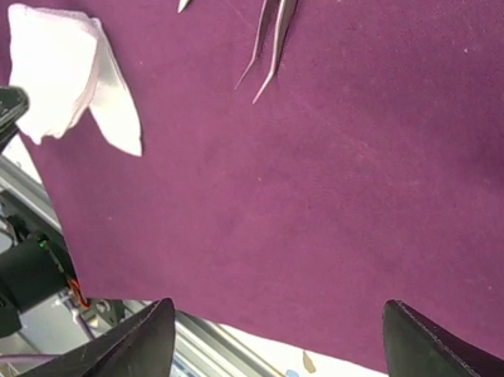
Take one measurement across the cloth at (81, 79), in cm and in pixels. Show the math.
Actual span ≈ 6.1 cm
Edge pixels: (10, 82), (122, 78)
Span in pixels = √((122 − 10)² + (82 − 78)²) = 112 px
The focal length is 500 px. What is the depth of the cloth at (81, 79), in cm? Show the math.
Distance from the camera = focal length × actual span ÷ span in pixels = 500 × 6.1 ÷ 112 = 27.2 cm
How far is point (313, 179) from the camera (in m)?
0.231
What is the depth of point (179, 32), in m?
0.239
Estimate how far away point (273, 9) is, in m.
0.198
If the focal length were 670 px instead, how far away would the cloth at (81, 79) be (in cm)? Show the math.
Distance from the camera = focal length × actual span ÷ span in pixels = 670 × 6.1 ÷ 112 = 36.5 cm
